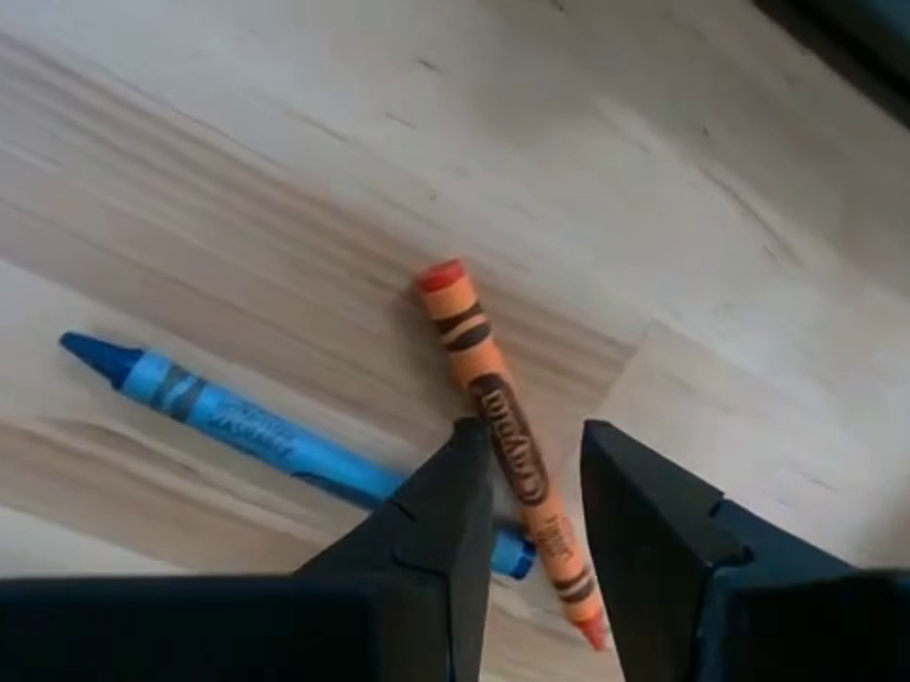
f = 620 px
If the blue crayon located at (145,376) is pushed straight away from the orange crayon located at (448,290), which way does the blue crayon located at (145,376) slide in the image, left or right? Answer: Left
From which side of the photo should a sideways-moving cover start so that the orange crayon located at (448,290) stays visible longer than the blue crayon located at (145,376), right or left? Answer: Left
